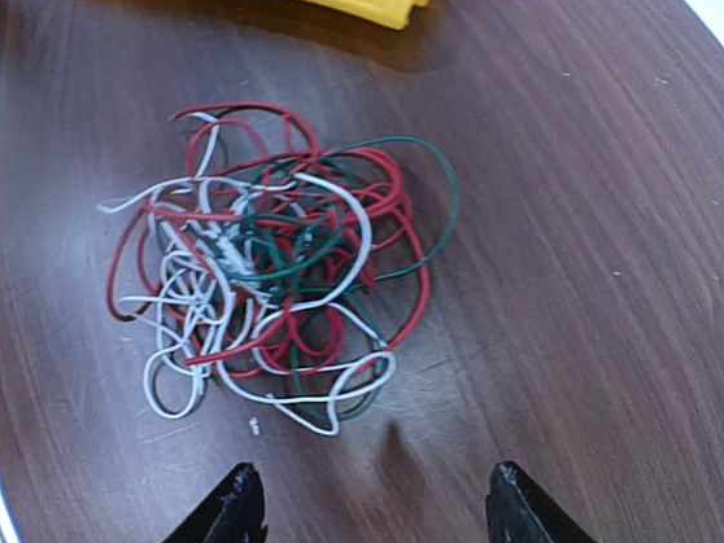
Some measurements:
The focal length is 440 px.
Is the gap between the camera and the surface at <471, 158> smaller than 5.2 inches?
Nope.

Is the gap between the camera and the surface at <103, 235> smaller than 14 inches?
Yep.

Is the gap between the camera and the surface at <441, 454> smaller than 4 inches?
Nope.

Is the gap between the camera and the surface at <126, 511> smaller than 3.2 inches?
Nope.

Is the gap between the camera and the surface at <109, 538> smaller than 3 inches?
Nope.

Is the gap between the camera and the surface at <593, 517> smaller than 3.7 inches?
Nope.

